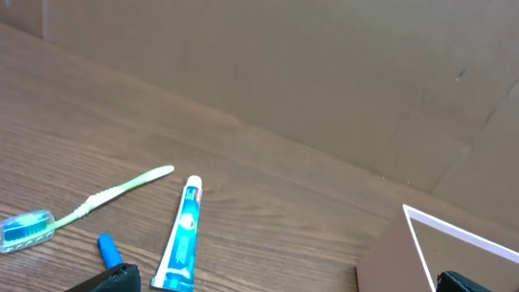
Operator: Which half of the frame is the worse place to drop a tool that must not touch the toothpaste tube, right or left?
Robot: left
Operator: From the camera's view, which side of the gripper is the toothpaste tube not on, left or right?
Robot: right
